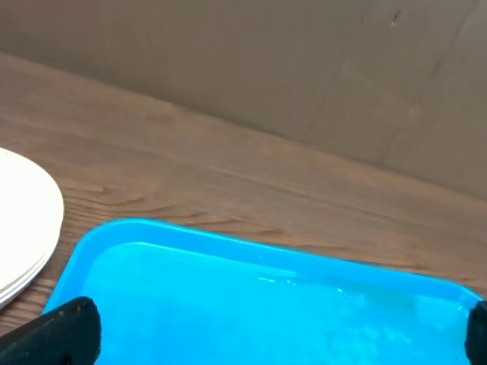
from the fingertips, is the tray near (237, 316) under 0.38 meters away
[A] No [B] Yes
B
